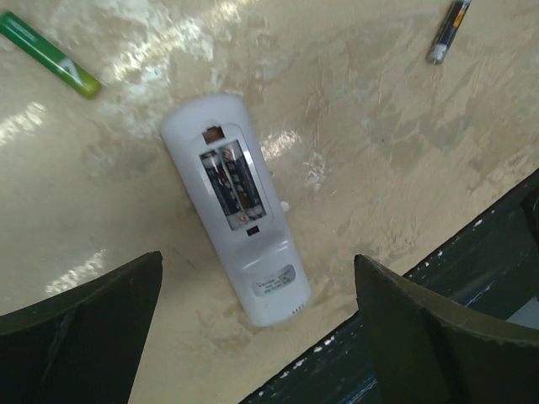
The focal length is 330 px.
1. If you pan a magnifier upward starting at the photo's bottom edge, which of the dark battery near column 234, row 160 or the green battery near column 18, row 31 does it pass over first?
The dark battery.
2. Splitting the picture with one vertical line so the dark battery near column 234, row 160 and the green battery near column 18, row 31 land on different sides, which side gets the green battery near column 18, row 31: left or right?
Left.
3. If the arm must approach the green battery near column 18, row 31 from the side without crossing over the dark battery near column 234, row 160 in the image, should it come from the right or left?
Left.
